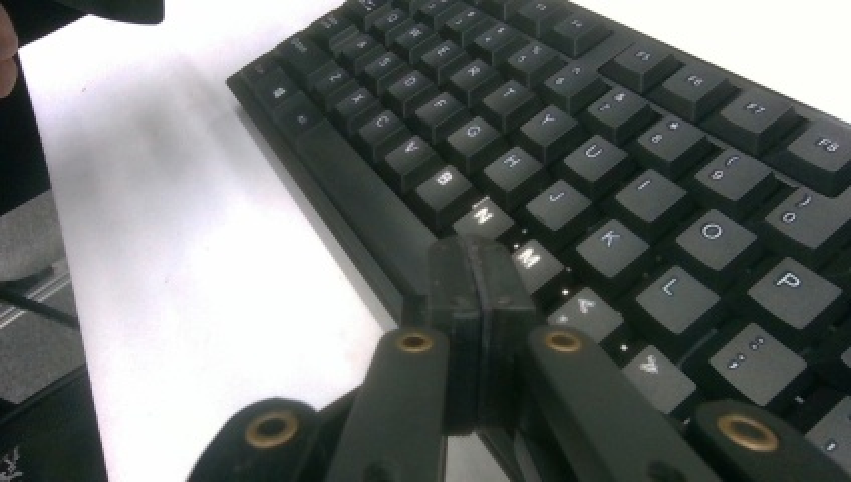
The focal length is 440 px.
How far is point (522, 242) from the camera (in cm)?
11.9
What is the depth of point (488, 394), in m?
0.08
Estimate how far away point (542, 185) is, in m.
0.13
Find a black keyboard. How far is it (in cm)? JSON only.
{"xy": [498, 119], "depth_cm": 14.4}
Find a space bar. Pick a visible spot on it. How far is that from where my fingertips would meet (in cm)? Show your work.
Where the fingertips would meet: at (459, 266), depth ≈ 11.2 cm
Space bar: at (398, 237), depth ≈ 13.0 cm
Ahead = object depth − fingertip depth = 13.0 − 11.2 = 1.8 cm
Right of the fingertips ≈ -1.7 cm
Down from the fingertips ≈ -0.7 cm
Straight-line distance = √(ahead² + right² + down²) = √(1.8² + (-1.7)² + (-0.7)²) = 2.6 cm
